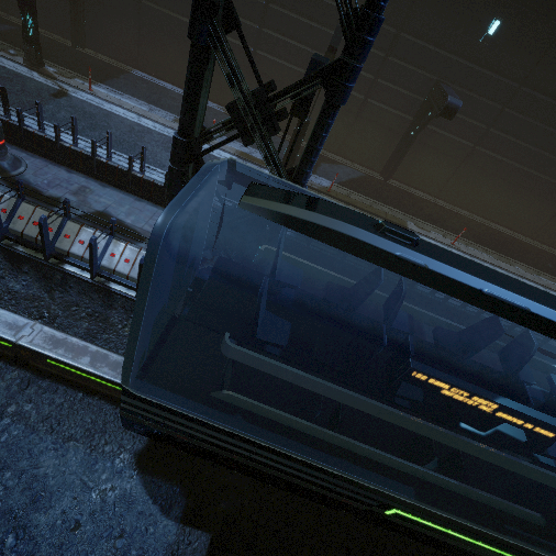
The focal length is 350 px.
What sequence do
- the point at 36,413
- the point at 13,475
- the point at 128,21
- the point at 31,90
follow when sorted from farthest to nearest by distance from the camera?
the point at 128,21, the point at 31,90, the point at 36,413, the point at 13,475

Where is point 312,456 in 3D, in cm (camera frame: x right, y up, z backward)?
(49, -263, -509)

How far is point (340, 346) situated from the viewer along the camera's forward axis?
15.9 ft

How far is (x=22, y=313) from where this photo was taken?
26.8 feet

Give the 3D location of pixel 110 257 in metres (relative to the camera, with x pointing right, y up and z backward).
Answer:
(-4.20, 0.49, -8.56)

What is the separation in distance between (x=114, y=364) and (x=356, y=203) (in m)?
12.7

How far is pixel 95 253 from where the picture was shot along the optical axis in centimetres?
797

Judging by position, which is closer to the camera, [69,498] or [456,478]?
[456,478]

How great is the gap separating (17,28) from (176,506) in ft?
76.8

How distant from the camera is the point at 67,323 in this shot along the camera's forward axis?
27.4 ft

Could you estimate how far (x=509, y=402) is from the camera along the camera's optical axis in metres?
3.92

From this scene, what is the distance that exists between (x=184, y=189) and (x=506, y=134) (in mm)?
19439

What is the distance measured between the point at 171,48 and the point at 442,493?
21.5m

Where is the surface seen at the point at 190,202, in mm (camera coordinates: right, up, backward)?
(-1057, 892, -4190)

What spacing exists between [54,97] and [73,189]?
6469mm

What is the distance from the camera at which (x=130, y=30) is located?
59.7 feet

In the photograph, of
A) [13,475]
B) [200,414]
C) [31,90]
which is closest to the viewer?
[200,414]

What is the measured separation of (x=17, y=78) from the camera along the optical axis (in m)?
14.1

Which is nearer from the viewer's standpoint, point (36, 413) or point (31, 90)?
point (36, 413)

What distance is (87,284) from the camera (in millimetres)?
8461

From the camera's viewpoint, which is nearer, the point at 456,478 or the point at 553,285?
the point at 456,478

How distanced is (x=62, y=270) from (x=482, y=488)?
1013 cm

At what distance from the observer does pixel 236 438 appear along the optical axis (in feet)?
17.3
